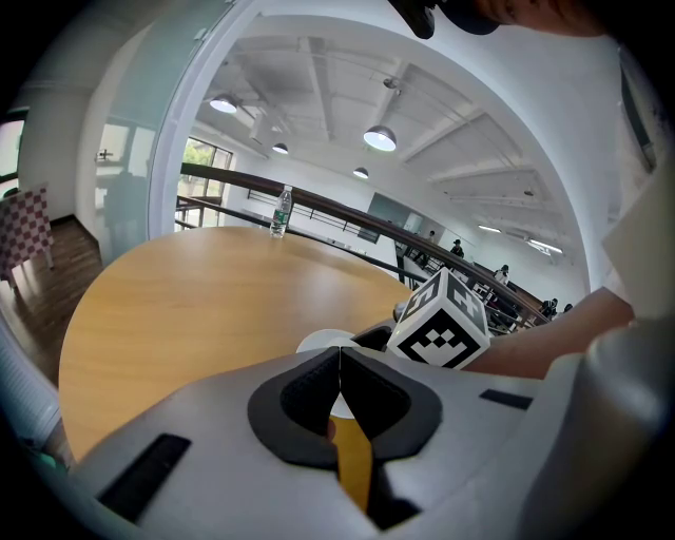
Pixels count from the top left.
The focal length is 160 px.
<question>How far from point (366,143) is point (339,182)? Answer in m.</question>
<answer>Looks like 1.731 metres.</answer>
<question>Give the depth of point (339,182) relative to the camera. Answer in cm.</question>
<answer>542.0 centimetres or so.</answer>
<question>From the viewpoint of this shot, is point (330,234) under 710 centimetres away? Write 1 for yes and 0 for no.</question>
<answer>1</answer>
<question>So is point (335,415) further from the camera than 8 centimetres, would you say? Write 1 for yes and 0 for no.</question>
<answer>1</answer>
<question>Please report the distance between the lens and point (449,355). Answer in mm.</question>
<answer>It's 109 millimetres away.</answer>
